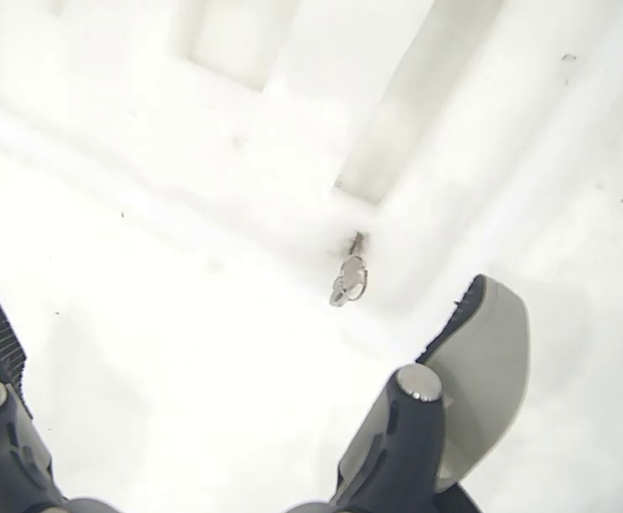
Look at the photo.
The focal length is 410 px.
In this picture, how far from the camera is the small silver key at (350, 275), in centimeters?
19.6 centimeters
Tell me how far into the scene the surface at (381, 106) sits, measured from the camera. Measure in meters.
0.174 meters
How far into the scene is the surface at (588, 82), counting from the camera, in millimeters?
188 millimeters
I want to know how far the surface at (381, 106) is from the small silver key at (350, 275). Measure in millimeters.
74 millimeters
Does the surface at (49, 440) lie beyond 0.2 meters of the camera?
Yes
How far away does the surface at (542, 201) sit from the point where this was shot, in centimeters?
20.9 centimeters
